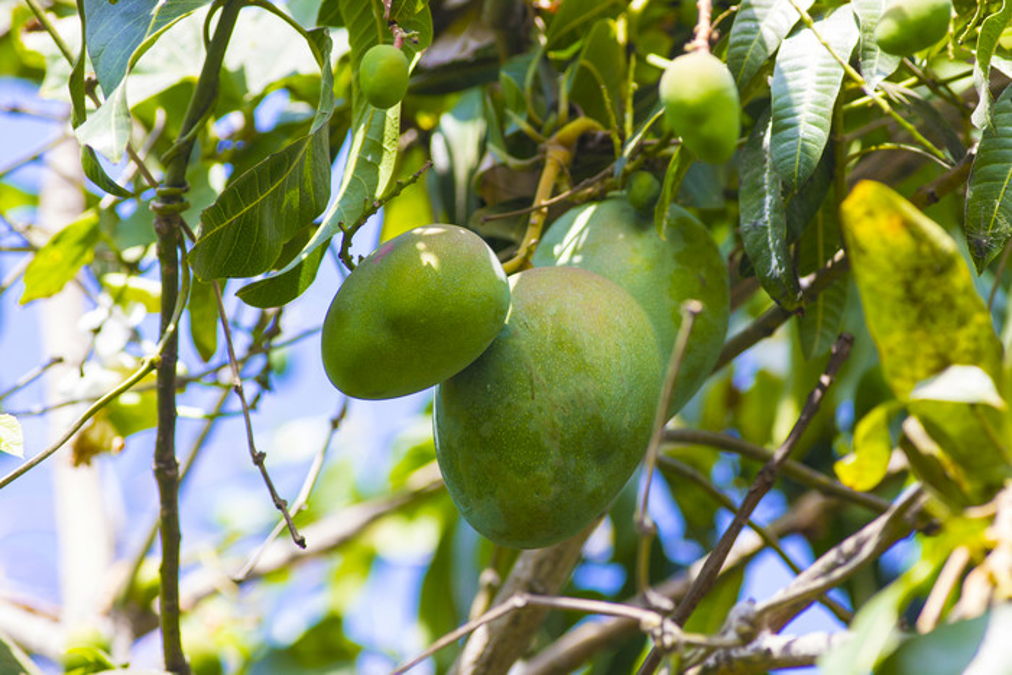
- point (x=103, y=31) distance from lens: 78.6 cm
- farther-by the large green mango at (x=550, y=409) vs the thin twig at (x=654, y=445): 11.6 cm
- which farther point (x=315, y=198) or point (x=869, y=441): point (x=315, y=198)
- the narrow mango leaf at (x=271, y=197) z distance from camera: 75.8 cm
